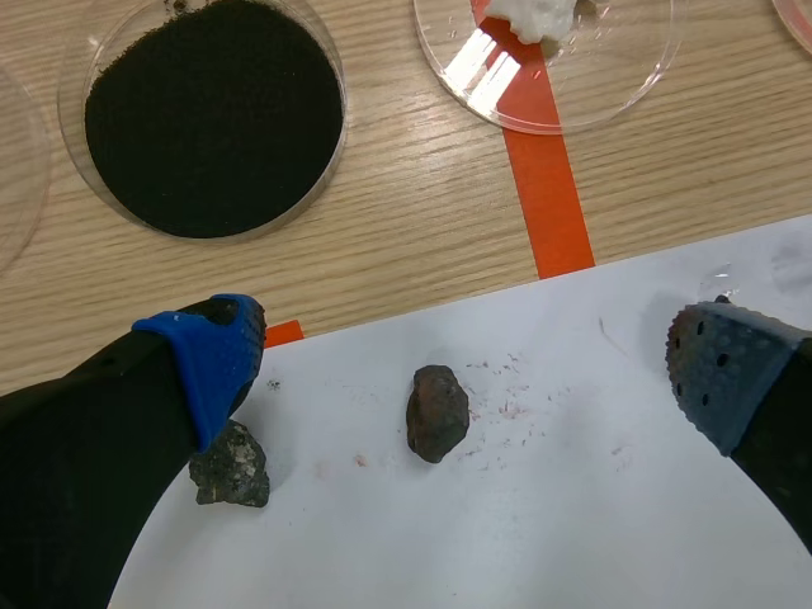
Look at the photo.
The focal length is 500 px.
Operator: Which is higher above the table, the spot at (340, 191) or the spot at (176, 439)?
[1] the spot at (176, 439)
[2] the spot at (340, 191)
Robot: 1
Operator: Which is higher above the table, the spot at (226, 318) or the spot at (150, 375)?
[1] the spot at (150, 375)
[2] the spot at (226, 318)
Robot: 1
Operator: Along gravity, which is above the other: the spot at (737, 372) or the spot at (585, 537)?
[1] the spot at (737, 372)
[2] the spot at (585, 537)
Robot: 1
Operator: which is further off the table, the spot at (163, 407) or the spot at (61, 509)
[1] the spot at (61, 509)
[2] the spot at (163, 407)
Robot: 1
